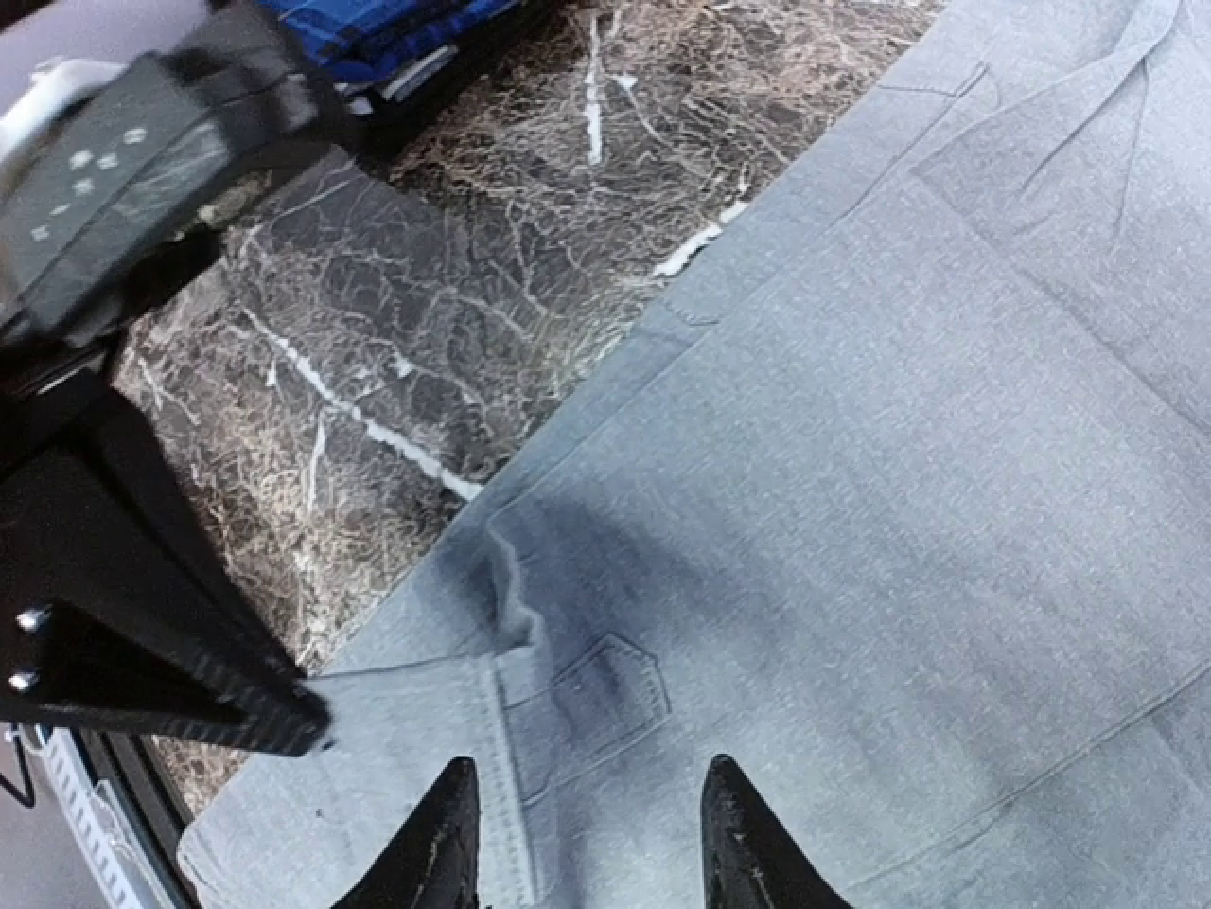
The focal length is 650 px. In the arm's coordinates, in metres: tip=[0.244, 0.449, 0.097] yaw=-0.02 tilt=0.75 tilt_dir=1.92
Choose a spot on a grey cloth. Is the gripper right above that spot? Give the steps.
Grey cloth: pixel (863, 531)
Where the gripper would land: (680, 714)
Error right in the image ~ 0.050 m
Error up in the image ~ 0.046 m
Image right, in the arm's axes = (cos(yaw), sin(yaw)) = (cos(-0.02), sin(-0.02)) = (1.000, -0.020)
Image up, in the arm's axes = (-sin(yaw), cos(yaw)) = (0.020, 1.000)
Move = error right * image right + error up * image up = 0.050 * (1.000, -0.020) + 0.046 * (0.020, 1.000) = (0.051, 0.045) m
Goal = tip + move = (0.244, 0.449) + (0.051, 0.045) = (0.295, 0.494) m
Distance to move = sqrt(0.051**2 + 0.045**2) = 0.068 m
Lined up (within 0.02 m)? 0.068 >= 0.02, so no
